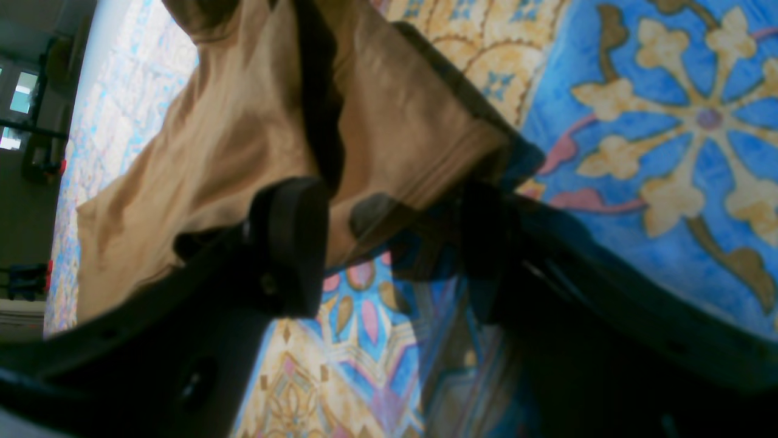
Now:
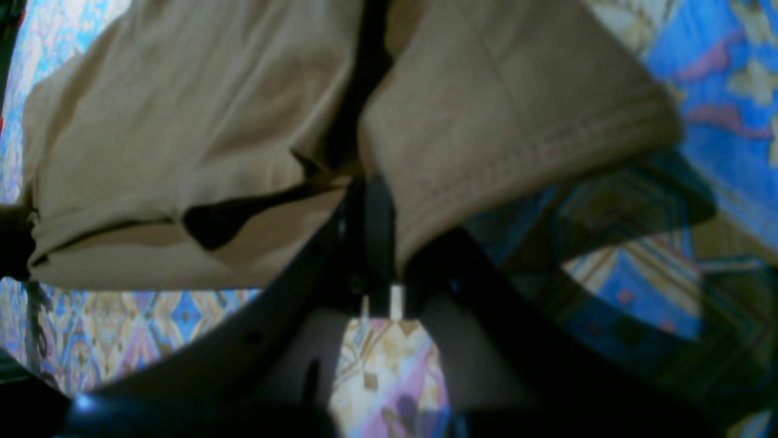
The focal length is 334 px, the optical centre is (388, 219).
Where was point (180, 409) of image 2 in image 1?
on the gripper
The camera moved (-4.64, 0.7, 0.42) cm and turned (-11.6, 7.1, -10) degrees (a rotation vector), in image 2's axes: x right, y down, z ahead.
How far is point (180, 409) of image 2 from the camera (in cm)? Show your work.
Same point in image 1: it moves with the camera, so can't triangulate
Depth ~ 3.9 cm
